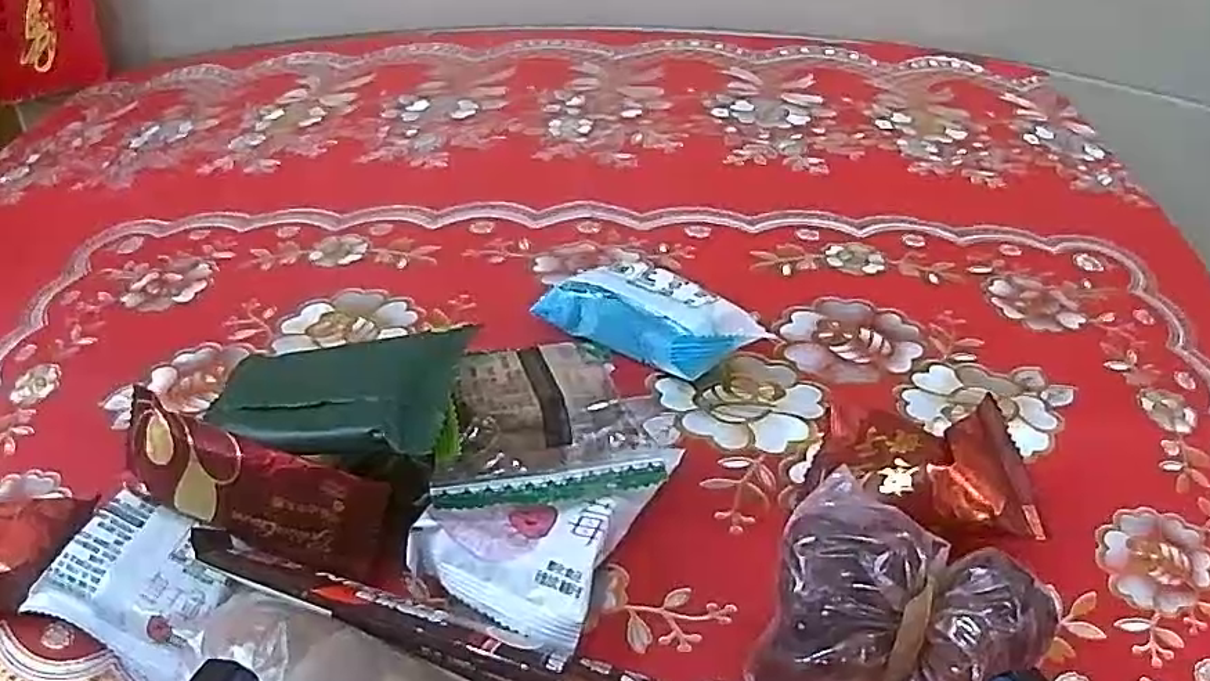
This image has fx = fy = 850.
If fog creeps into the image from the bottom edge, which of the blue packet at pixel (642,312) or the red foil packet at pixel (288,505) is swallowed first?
the red foil packet
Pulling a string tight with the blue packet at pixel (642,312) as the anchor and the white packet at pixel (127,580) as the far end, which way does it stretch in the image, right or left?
left
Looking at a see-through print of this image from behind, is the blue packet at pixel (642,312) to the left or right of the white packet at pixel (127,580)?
left
